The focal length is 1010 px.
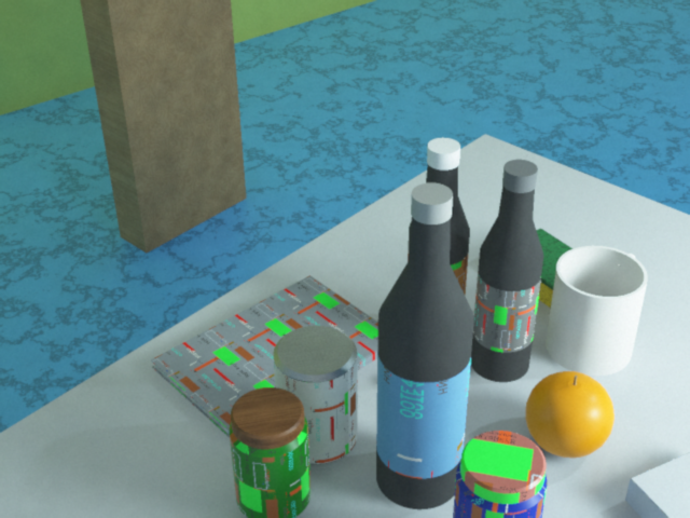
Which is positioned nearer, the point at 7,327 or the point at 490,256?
the point at 490,256

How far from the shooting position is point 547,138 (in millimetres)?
2895

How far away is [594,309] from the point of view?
96.6cm

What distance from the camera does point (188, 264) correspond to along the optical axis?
7.919 ft

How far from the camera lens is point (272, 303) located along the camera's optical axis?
1.10m

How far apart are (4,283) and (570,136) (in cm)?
160.2

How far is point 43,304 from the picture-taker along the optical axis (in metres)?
2.29

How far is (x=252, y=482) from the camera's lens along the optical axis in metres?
0.83

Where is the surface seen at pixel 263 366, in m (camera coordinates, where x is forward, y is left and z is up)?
(1.014, 0.082, -0.108)

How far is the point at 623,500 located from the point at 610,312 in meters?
0.18

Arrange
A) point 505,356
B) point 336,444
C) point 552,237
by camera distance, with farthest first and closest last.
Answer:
point 552,237 > point 505,356 > point 336,444

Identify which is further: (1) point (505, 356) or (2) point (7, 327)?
(2) point (7, 327)

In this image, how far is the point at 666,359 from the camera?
1.03 metres

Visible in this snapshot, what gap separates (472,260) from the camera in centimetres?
117.5

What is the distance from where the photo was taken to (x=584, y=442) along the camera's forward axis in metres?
0.89

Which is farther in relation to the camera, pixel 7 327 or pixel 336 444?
pixel 7 327

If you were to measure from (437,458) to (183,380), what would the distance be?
288 millimetres

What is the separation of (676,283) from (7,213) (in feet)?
6.34

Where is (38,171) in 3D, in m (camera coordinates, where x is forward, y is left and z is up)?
(2.775, 0.846, 0.242)

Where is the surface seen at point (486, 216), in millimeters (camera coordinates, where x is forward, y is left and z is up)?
(1250, -176, 53)

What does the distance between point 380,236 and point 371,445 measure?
34.2 centimetres

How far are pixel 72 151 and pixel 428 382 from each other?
227.0cm

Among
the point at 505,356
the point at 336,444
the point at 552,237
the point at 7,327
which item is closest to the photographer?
the point at 336,444
